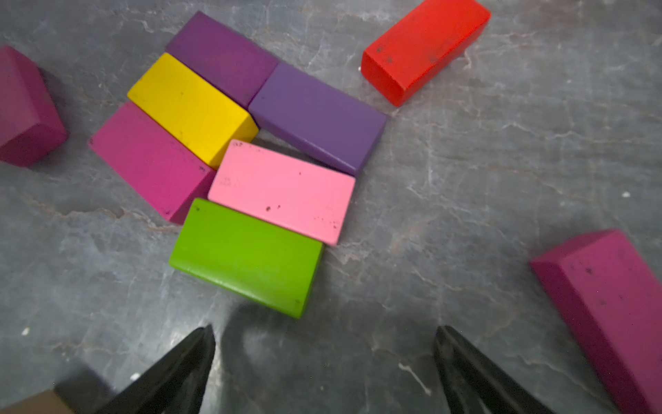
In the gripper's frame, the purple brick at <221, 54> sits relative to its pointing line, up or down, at 0.100 m up.
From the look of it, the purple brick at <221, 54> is 0.120 m from the camera.
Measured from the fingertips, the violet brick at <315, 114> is 0.091 m away.
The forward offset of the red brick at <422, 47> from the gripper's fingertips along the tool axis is 0.070 m.
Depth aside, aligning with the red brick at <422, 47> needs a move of 0.047 m right and 0.102 m up.
